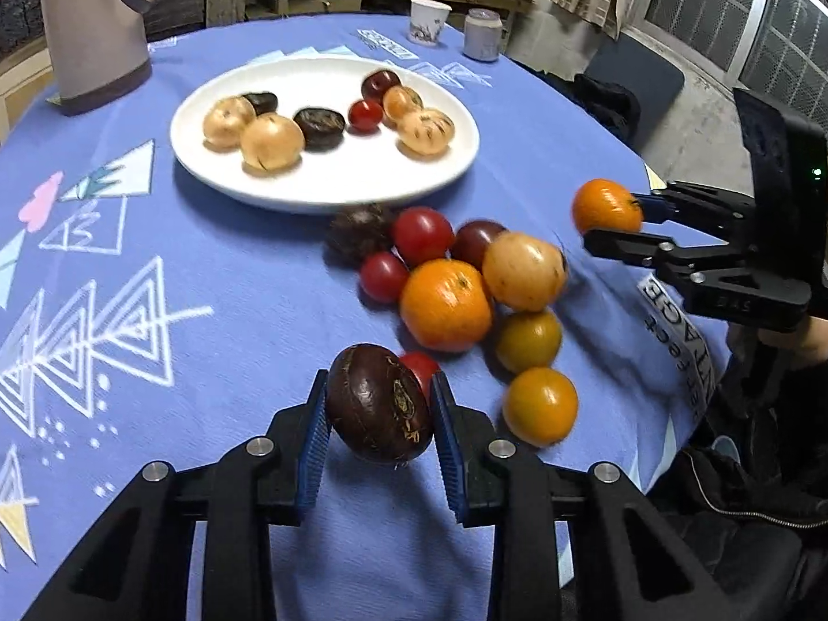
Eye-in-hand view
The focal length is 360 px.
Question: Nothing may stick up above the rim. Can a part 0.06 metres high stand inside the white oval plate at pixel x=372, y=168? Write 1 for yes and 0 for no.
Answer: 0

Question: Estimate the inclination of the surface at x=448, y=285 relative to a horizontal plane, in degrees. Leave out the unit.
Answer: 10

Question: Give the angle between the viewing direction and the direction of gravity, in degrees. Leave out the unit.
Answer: 34

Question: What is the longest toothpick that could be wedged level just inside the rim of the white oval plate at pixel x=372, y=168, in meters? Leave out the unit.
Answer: 0.25

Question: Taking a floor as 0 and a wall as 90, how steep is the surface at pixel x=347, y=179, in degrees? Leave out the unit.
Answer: 1

